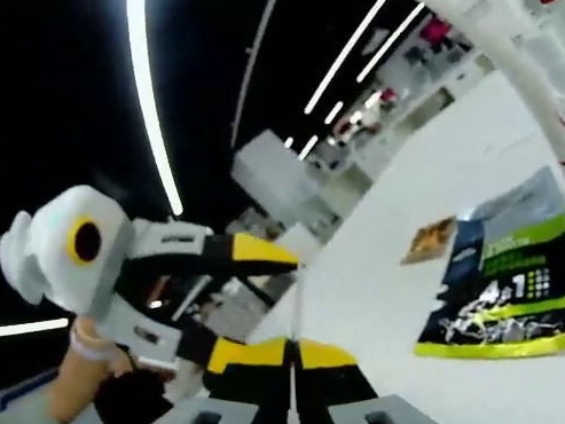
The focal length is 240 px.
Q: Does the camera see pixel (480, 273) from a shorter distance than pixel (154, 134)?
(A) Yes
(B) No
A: (A) Yes
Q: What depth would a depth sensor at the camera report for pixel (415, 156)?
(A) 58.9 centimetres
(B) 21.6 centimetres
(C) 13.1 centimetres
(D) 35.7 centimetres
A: (A) 58.9 centimetres
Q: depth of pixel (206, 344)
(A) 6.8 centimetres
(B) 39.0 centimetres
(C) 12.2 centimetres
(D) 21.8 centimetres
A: (C) 12.2 centimetres
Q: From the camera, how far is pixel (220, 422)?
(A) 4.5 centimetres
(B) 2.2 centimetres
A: (A) 4.5 centimetres
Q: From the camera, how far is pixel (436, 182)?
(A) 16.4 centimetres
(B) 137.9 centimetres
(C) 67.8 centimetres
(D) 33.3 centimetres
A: (D) 33.3 centimetres
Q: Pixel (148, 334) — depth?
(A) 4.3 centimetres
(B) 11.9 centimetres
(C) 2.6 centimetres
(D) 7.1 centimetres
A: (B) 11.9 centimetres
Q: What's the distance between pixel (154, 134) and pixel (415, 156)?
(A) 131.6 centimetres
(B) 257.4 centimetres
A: (B) 257.4 centimetres
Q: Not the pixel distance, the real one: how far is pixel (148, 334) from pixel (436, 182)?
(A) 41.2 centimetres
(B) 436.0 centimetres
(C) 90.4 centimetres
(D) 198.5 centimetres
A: (A) 41.2 centimetres
